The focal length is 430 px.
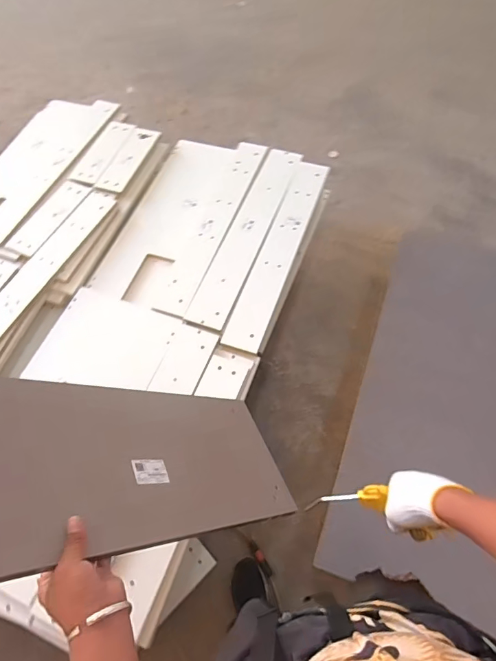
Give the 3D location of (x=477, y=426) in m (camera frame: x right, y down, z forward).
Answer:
(0.680, 0.284, 1.278)

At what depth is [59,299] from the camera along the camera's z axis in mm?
1393

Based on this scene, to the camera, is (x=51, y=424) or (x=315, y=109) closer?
(x=51, y=424)

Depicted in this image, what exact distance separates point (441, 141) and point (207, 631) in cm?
209.6

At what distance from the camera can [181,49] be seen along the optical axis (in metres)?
2.144

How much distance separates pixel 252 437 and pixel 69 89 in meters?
2.286

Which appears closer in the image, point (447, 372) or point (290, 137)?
point (447, 372)

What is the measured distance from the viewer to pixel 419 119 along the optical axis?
1.950 m

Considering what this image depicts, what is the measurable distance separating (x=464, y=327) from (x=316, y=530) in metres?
0.752

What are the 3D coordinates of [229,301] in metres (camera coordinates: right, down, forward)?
(-0.059, -0.091, 1.341)

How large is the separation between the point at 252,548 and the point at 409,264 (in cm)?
114.3

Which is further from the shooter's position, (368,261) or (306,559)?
(368,261)

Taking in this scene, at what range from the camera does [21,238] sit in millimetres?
1481

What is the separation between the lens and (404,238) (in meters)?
1.645

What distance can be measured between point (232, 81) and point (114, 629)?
2239 millimetres

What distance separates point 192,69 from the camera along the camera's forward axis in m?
2.125

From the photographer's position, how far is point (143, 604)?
101.2 centimetres

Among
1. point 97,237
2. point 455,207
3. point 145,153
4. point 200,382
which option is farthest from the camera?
point 455,207

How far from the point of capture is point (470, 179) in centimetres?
186.9

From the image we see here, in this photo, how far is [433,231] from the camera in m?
1.594

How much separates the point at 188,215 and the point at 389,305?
0.767 m

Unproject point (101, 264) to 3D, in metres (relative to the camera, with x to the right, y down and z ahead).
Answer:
(-0.491, -0.220, 1.442)

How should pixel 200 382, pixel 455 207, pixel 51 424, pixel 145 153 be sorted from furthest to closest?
pixel 455 207, pixel 145 153, pixel 200 382, pixel 51 424
